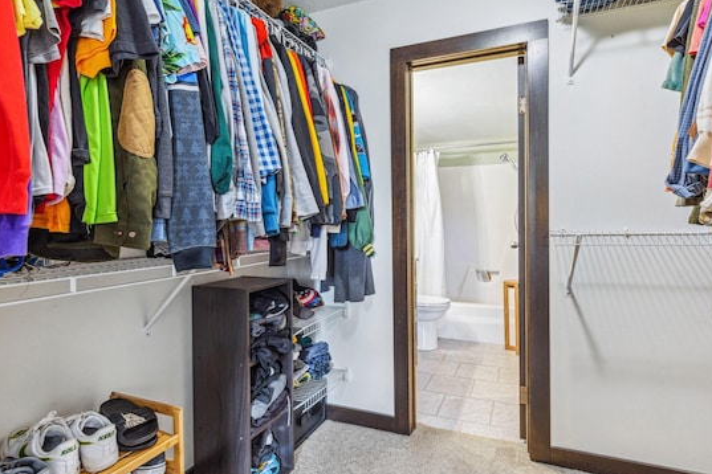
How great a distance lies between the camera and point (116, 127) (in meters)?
0.89

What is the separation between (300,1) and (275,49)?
869 millimetres

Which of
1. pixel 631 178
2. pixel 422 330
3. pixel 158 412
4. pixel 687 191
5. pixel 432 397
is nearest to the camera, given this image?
pixel 687 191

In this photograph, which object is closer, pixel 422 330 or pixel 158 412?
pixel 158 412

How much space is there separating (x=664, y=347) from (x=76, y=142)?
2.10 m

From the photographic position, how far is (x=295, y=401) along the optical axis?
196 centimetres

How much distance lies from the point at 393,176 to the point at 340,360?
1.08 m

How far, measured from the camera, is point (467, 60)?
6.32ft

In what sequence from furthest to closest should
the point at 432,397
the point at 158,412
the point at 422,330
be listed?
the point at 422,330
the point at 432,397
the point at 158,412

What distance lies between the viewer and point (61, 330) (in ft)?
4.06

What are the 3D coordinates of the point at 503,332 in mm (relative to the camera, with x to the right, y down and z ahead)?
(1346, 873, 3555)

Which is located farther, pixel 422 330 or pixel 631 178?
pixel 422 330

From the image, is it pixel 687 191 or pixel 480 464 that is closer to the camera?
pixel 687 191

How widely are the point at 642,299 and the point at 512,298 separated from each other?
7.09 ft

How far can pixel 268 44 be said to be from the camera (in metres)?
1.38

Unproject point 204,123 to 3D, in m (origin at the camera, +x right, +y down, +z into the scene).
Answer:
(-0.39, -0.30, 1.05)

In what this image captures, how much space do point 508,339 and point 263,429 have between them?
247 centimetres

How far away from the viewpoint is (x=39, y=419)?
1.20m

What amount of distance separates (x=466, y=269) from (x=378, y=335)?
2.53 metres

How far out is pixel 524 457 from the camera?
6.06 ft

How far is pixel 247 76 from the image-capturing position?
4.03 ft

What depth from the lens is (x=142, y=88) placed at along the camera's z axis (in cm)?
89

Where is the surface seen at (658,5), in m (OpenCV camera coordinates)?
(1.24, -0.95, 1.52)
